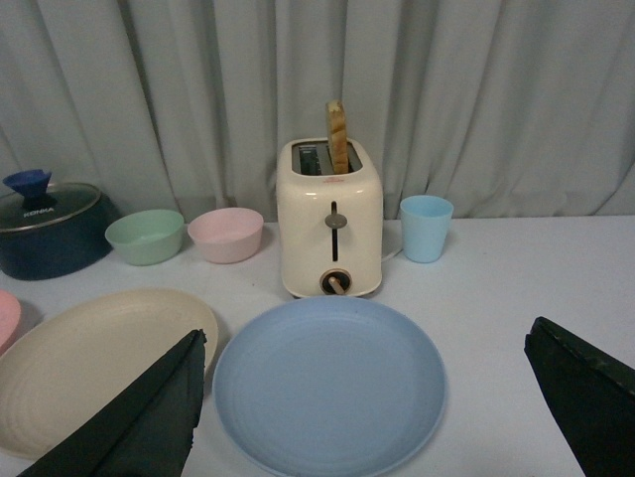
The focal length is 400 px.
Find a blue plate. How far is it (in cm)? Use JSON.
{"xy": [327, 388], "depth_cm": 39.9}
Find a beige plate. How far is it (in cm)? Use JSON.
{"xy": [90, 357], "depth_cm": 44.2}
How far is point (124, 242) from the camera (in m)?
0.65
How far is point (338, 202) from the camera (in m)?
0.44
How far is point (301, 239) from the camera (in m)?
0.47
